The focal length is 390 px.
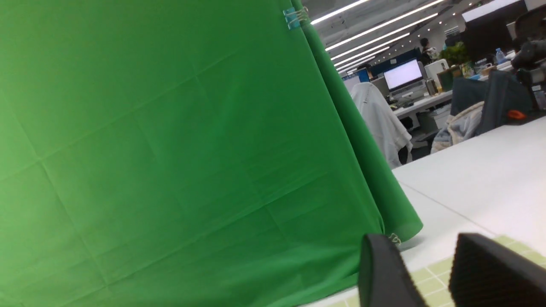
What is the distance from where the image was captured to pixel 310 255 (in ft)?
2.293

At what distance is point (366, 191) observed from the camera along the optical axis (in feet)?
2.314

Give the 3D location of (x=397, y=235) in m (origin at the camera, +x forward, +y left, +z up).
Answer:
(0.744, -0.223, -0.144)

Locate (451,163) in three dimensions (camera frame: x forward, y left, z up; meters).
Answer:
(1.256, -0.552, -0.011)

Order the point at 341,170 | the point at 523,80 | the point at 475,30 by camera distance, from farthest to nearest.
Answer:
the point at 475,30, the point at 523,80, the point at 341,170

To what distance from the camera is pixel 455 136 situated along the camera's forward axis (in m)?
1.715

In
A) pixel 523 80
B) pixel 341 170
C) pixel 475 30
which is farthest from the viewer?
pixel 475 30

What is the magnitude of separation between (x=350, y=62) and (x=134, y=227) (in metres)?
6.525

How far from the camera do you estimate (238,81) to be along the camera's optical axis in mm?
683

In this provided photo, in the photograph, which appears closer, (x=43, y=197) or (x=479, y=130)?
(x=43, y=197)

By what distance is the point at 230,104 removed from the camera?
27.06 inches

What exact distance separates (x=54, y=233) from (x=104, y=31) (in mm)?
379

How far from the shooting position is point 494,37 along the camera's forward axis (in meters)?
4.137

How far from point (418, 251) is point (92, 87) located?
0.671 m

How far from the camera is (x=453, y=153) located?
4.531ft

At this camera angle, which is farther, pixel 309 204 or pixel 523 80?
pixel 523 80

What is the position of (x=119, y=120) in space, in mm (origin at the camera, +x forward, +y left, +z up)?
(706, 294, 72)

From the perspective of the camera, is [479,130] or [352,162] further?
[479,130]

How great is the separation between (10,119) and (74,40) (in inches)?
7.41

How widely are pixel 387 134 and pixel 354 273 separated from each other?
2081mm

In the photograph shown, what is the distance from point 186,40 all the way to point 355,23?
6.523 meters

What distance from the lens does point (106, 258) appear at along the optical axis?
715 millimetres

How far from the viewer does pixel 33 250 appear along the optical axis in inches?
28.16
